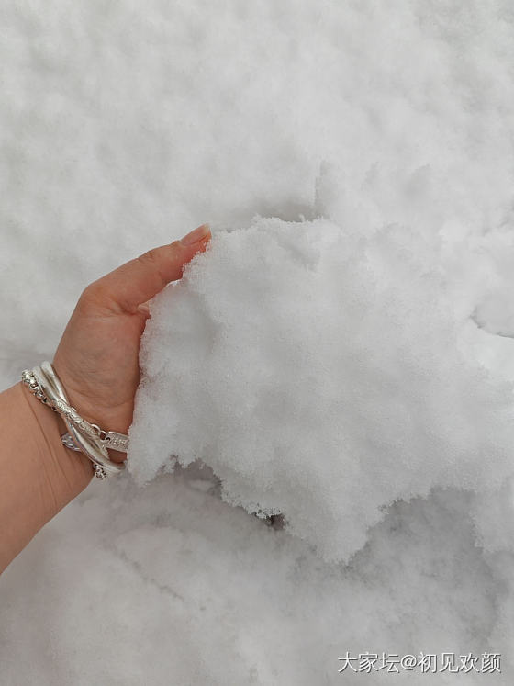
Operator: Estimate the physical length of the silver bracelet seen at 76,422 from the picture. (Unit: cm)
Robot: approx. 6.1 centimeters
